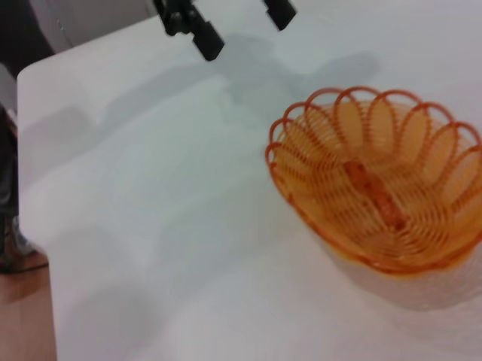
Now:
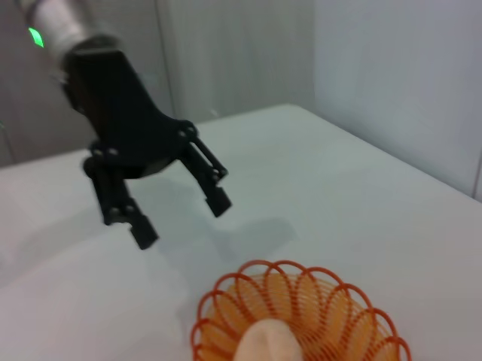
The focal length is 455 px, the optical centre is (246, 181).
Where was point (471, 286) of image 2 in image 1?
out of view
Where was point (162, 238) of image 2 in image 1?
[226, 88]
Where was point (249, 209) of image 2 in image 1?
[314, 55]
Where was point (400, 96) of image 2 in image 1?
out of view
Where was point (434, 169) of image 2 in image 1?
out of view
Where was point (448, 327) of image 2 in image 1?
out of view
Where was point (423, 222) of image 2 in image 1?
out of view
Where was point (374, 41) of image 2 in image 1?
out of view
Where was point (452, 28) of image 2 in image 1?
out of view
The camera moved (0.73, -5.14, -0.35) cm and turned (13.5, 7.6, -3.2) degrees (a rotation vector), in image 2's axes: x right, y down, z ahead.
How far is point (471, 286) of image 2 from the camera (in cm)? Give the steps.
Match in image 1: out of view, so can't triangulate
Depth ≈ 45.0 cm
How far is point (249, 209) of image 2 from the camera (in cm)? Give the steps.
Match in image 1: (314, 55)
Lens distortion: small
With the camera's turn undone = (314, 55) rotated by (-13.5, -7.6, 3.2) degrees = (255, 168)
Parallax in y = 168 − 209 = -41 px
Pixels from centre = 168 − 181 = -13 px
Depth = (focal length × move down − pixels from centre × move ahead) ÷ parallax = (455 × (-5.14) − (-13) × (-0.35)) ÷ (-41) = (-2338.7 − 4.55) ÷ (-41) = -2343.25 ÷ (-41) = 57.2 cm
